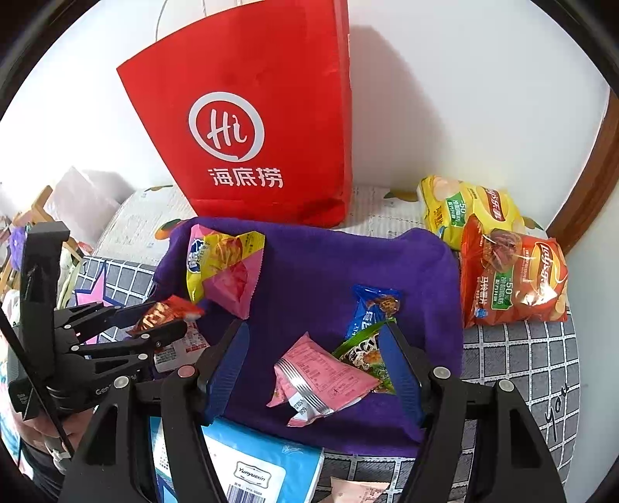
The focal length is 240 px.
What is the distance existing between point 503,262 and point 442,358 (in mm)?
123

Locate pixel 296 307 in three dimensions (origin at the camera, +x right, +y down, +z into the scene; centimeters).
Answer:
(-1.8, 4.7, 24.8)

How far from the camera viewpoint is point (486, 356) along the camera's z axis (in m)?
0.194

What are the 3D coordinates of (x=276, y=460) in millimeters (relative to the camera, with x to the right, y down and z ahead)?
(-27, 139, 123)

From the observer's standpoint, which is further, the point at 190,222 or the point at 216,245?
the point at 190,222

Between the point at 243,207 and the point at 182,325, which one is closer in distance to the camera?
the point at 182,325

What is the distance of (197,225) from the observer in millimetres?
271

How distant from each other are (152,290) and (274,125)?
0.232 meters

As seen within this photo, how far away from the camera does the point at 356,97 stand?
249mm

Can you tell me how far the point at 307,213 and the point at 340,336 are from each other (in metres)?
0.147

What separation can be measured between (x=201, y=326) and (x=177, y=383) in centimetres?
19.8

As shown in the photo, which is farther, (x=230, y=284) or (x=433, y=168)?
(x=433, y=168)

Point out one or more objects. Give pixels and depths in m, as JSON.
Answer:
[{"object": "red bag", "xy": [251, 116], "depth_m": 0.176}, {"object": "pink packet", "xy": [325, 383], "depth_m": 0.155}, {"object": "orange chip bag", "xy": [514, 278], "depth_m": 0.190}]

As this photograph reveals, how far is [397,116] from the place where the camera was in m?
0.260

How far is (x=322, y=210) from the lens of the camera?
277 millimetres

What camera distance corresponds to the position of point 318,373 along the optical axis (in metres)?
0.160

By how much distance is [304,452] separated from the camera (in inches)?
5.05

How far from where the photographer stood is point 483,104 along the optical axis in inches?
7.99
